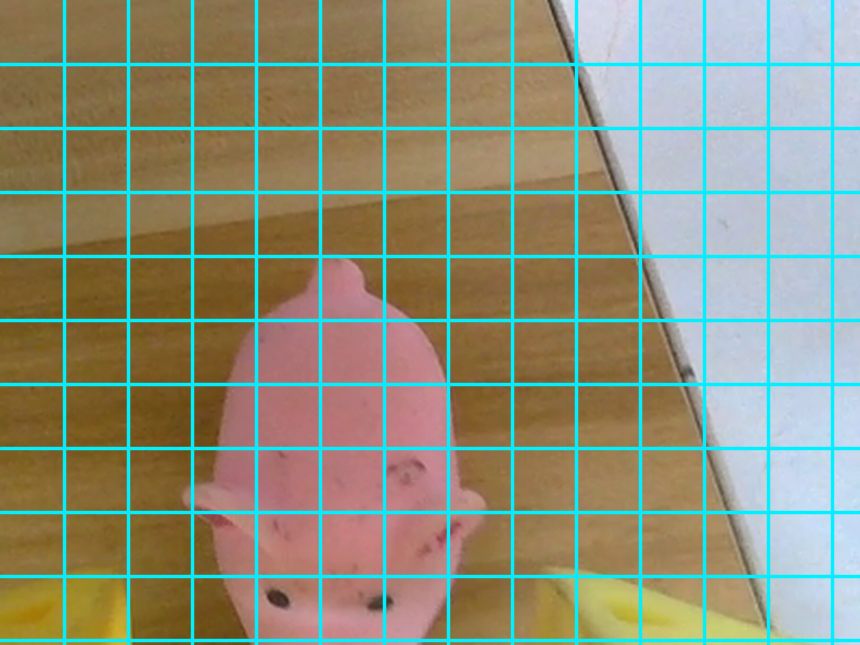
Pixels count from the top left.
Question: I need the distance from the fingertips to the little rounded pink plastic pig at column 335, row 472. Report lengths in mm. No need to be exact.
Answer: Looks like 16 millimetres.

